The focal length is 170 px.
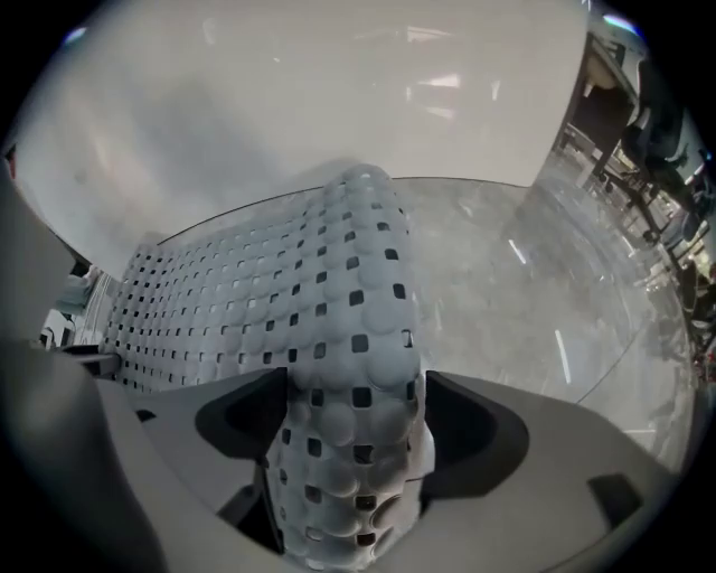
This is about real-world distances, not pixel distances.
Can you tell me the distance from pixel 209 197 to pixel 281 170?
5.59 inches

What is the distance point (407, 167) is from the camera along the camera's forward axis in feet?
0.680

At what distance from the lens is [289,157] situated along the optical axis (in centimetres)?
19.4

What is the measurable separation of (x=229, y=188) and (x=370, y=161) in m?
0.227

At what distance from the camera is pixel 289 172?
0.212 meters

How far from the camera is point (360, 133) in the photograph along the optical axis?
0.174m

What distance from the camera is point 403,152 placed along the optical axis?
191mm

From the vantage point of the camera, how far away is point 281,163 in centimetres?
20.0

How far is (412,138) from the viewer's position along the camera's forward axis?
17.3 centimetres

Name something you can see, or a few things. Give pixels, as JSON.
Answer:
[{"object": "mat", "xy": [356, 325]}]

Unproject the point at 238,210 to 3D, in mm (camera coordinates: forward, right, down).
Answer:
(242, -200, -136)

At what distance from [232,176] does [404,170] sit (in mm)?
264

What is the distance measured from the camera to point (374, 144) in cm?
18.6

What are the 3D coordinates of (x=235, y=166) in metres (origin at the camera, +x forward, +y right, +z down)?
(0.189, -0.180, -0.187)
